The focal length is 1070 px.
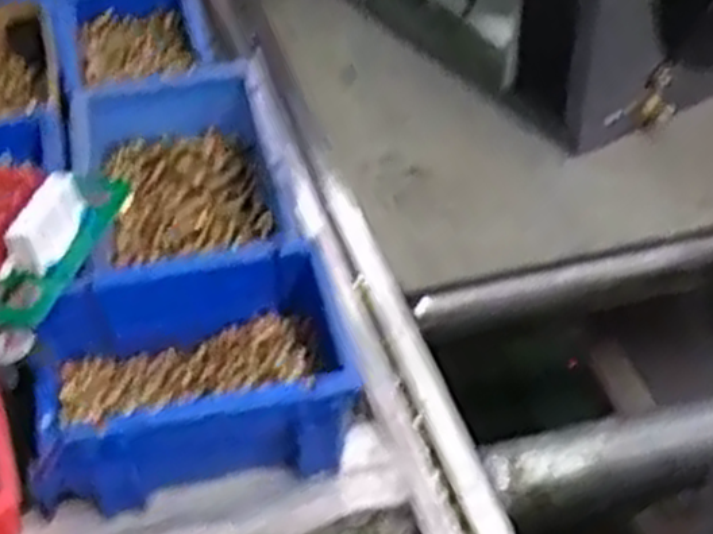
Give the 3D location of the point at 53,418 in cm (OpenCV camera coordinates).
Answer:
(-14.9, 7.5, 51.6)

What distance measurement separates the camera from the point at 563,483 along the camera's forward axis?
0.581 m

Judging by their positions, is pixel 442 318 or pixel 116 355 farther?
pixel 442 318

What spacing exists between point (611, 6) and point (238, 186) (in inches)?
10.39

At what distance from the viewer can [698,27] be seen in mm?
751

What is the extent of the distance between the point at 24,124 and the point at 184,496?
266 mm

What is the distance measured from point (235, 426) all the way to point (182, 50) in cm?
38.7

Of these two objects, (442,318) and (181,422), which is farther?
(442,318)

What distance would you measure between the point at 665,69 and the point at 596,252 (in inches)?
6.22

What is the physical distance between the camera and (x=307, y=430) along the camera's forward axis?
492 millimetres

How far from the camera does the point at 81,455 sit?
0.471m

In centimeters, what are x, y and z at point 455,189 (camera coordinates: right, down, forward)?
(6.6, -5.2, 71.4)

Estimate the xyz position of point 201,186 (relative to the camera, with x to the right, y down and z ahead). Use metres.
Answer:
(-0.097, -0.050, 0.665)

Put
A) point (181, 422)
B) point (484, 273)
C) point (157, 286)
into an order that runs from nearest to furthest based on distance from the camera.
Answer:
1. point (181, 422)
2. point (157, 286)
3. point (484, 273)

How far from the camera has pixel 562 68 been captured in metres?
0.728

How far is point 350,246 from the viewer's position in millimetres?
711

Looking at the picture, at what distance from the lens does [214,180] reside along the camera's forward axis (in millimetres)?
670

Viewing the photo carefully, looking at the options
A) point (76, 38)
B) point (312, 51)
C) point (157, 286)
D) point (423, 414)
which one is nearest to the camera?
point (157, 286)

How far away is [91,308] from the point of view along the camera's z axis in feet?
1.720

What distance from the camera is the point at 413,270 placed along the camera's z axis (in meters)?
0.673

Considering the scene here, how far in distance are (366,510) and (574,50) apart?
0.348 m

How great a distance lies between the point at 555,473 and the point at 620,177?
23.6 centimetres
